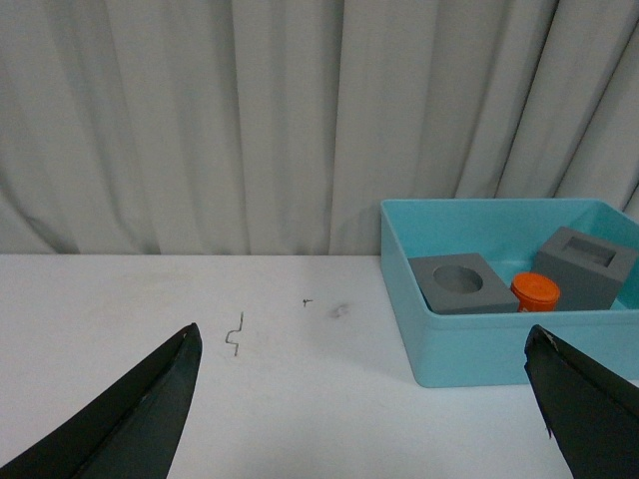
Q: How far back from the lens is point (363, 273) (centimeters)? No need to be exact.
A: 56 cm.
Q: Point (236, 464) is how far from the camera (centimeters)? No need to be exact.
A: 33 cm.
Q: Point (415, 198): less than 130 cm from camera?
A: Yep.
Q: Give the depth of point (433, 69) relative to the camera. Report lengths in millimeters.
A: 457 mm.
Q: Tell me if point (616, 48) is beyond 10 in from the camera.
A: Yep.
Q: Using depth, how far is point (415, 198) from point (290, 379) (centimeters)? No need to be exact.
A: 30 cm.
